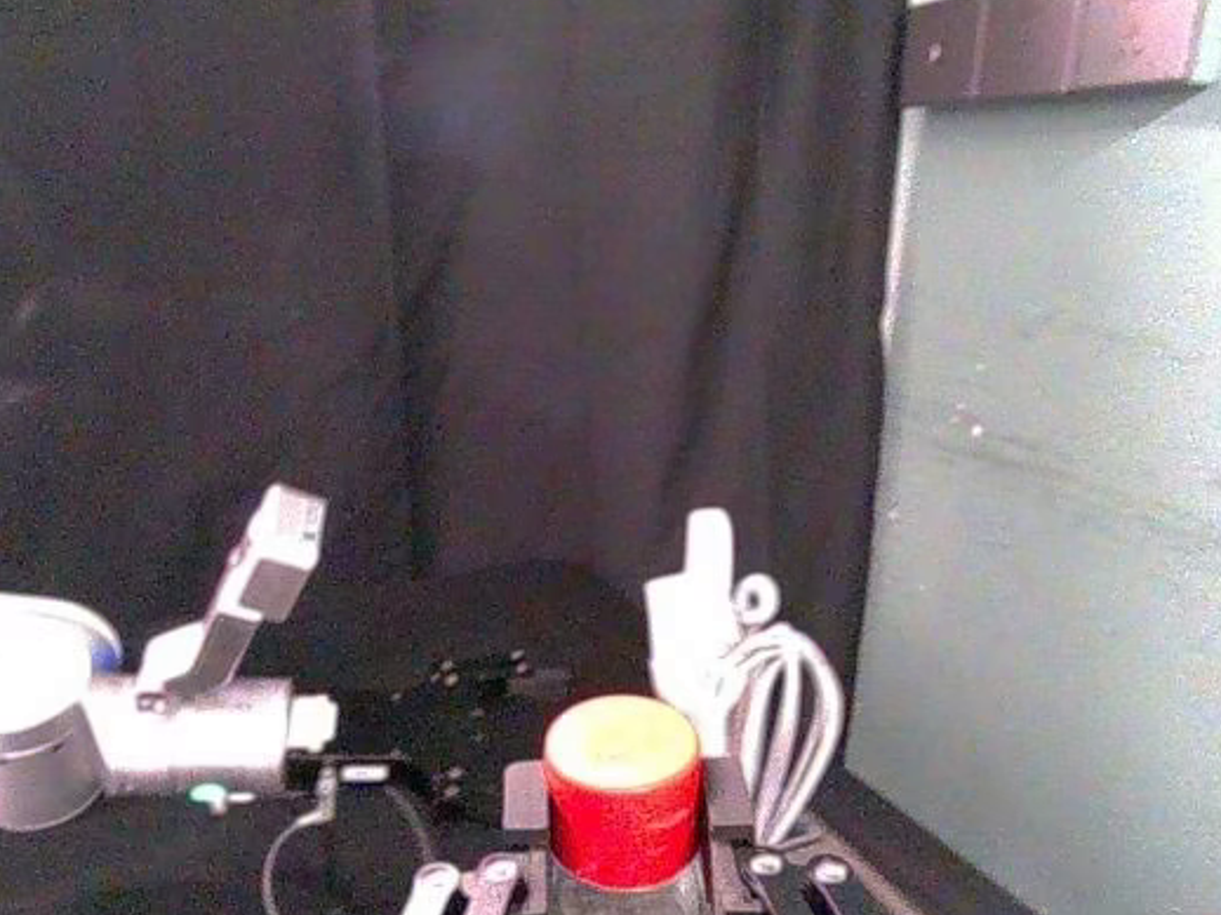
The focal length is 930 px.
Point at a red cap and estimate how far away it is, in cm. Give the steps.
Position in the image: (622, 767)
Edges: (622, 697), (622, 887)
Size in the image = 887 - 697 = 190 px
Real size ≈ 3.3 cm
Depth = focal length × real size / size in the image = 930 × 3.3 / 190 = 16.2 cm
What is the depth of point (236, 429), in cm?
81.8
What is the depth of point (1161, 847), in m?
0.751
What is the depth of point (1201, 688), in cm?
70.9
